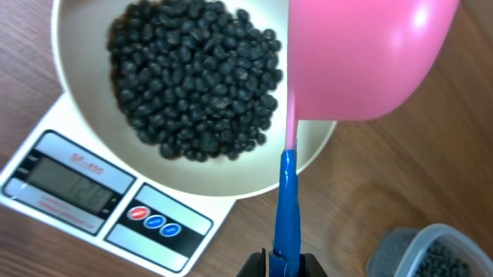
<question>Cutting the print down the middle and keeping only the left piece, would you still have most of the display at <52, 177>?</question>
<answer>yes</answer>
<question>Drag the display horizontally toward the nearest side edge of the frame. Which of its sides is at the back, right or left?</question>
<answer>right</answer>
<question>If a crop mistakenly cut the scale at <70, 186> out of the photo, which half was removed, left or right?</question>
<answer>left</answer>
